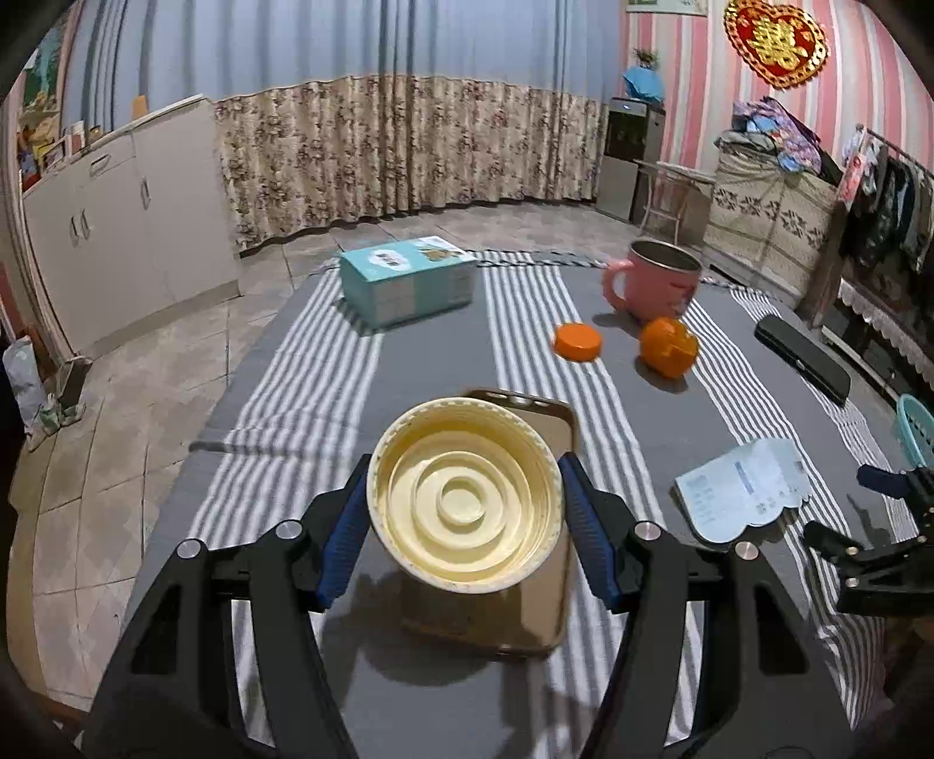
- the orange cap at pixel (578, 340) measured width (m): 0.041
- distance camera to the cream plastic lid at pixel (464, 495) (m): 0.103
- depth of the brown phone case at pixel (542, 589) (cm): 13.5
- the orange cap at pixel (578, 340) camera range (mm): 273
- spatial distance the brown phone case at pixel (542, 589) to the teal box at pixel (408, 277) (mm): 240
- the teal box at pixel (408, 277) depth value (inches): 11.1
